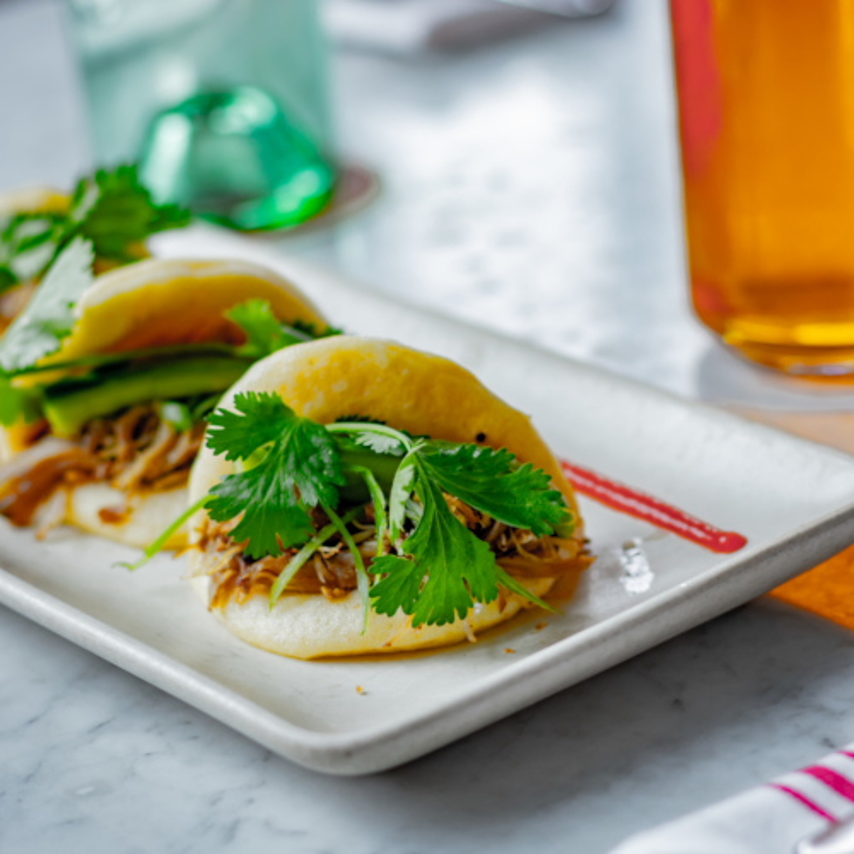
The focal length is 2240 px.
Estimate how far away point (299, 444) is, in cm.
49.3
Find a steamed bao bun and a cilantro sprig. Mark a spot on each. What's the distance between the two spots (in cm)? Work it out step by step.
Steamed bao bun: at (402, 409), depth: about 50.9 cm
Cilantro sprig: at (395, 496), depth: about 48.4 cm
Offset in the image plane: about 1.9 cm
Depth offset = 50.9 - 48.4 = 2.5 cm
Straight-line distance = sqrt(offset in the image plane^2 + depth offset^2) = sqrt(1.9^2 + 2.5^2) = 3.1 cm
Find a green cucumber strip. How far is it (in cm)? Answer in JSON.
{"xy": [137, 388], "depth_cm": 58.9}
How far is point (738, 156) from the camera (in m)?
0.590
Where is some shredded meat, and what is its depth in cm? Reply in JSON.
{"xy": [340, 561], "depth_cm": 50.7}
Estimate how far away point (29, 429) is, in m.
0.604
